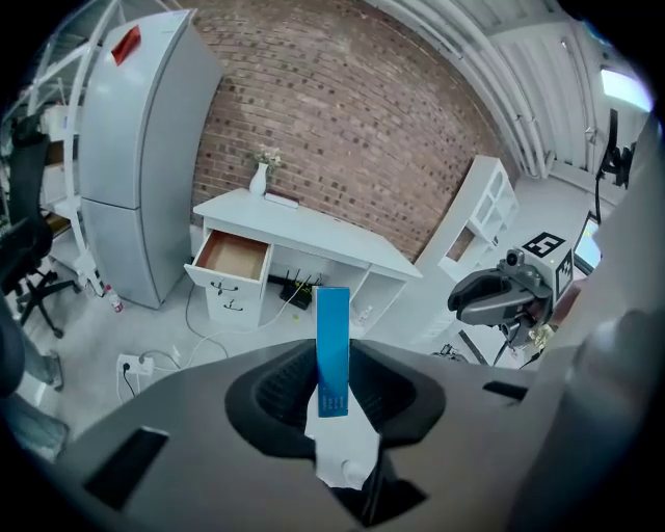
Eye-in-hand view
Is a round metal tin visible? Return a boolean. false
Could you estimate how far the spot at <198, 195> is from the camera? 3 ft
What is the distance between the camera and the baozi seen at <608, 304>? not in view
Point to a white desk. <311, 231>
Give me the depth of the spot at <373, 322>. 4 ft
